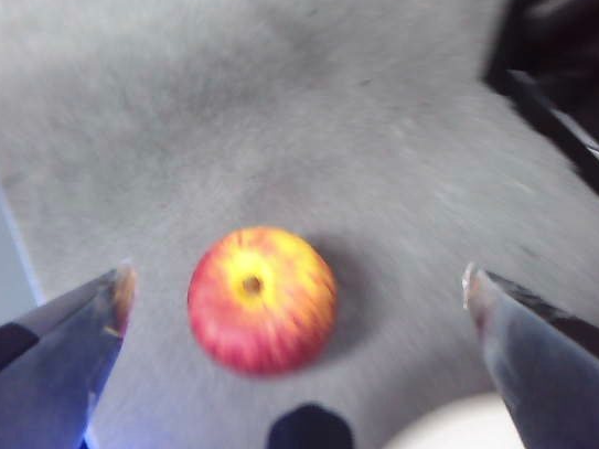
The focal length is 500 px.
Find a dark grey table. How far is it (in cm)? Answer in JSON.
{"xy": [273, 85], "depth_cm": 35.4}
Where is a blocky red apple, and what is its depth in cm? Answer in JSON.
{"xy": [261, 300], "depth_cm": 22.3}
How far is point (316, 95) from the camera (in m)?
0.35
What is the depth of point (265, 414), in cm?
26.5
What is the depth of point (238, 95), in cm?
35.4
